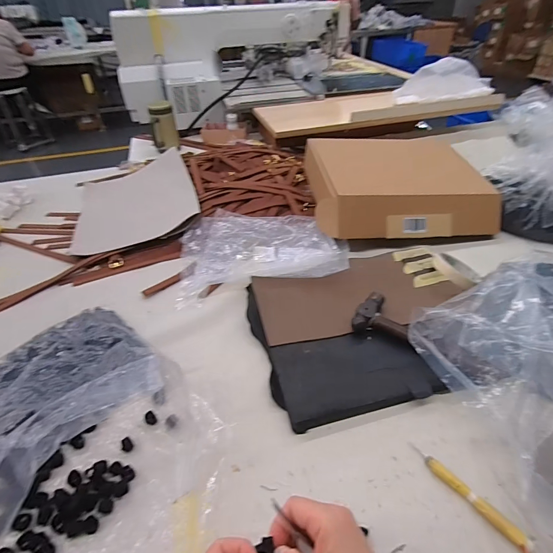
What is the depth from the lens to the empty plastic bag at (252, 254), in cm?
65.8
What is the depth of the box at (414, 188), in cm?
77.1
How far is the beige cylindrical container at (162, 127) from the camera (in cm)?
114.9
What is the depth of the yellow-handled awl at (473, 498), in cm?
35.4
